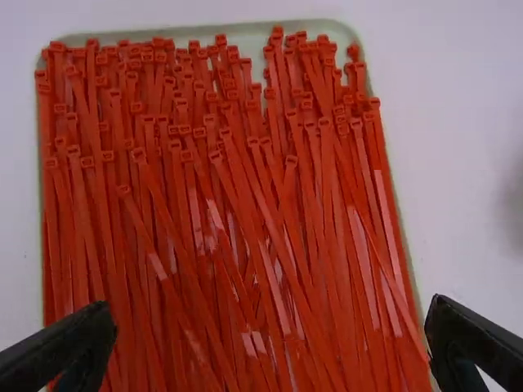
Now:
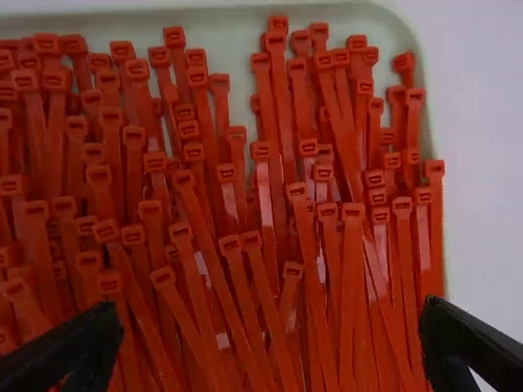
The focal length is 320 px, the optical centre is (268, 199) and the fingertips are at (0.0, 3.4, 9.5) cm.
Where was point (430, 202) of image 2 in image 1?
[373, 119]
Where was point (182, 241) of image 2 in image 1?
[226, 137]
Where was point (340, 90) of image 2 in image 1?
[314, 63]
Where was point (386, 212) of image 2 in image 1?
[347, 127]
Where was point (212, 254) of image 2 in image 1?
[243, 147]
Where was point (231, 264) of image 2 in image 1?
[254, 153]
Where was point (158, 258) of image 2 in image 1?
[212, 146]
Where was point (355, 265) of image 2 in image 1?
[329, 156]
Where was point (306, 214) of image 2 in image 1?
[297, 127]
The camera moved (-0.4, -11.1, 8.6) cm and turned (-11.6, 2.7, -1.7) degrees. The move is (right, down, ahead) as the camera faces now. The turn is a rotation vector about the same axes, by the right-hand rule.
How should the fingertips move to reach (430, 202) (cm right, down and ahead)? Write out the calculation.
Same point in image 1: (373, 119)
Lens distortion: small
Without the rotation = (373, 119) rotated by (11.6, -2.7, 1.7) degrees = (367, 51)
Disparity in y = 51 - 202 = -151 px
Pixels from centre = 51 - 199 = -148 px
Depth = (focal length × move down - pixels from centre × move ahead) / disparity = (320 × (-11.1) - (-148) × 8.6) / (-151) = (-3552 - (-1272.8)) / (-151) = -2279.2 / (-151) = 15.1 cm
Right of the camera = (x - centre x) × depth / focal length = (430 - 268) × 15.1 / 320 = 7.6 cm
Down from the camera = (y - centre y) × depth / focal length = (202 - 199) × 15.1 / 320 = 0.1 cm
Offset = (right, down, depth) - fingertips = (7.6, 0.1, 15.1) - (0.0, 3.4, 9.5) = (7.6, -3.3, 5.6) cm
Would the fingertips close on that exact spot? no
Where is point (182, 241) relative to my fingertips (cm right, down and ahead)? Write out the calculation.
Same point in image 1: (226, 137)
Lens distortion: small
Without the rotation = (226, 137) rotated by (11.6, -2.7, 1.7) degrees = (210, 64)
Disparity in y = 64 - 241 = -177 px
Pixels from centre = 64 - 199 = -135 px
Depth = (focal length × move down - pixels from centre × move ahead) / disparity = (320 × (-11.1) - (-135) × 8.6) / (-177) = (-3552 - (-1161)) / (-177) = -2391 / (-177) = 13.5 cm
Right of the camera = (x - centre x) × depth / focal length = (182 - 268) × 13.5 / 320 = -3.6 cm
Down from the camera = (y - centre y) × depth / focal length = (241 - 199) × 13.5 / 320 = 1.8 cm
Offset = (right, down, depth) - fingertips = (-3.6, 1.8, 13.5) - (0.0, 3.4, 9.5) = (-3.6, -1.6, 4.0) cm
Would the fingertips close on that exact spot? no
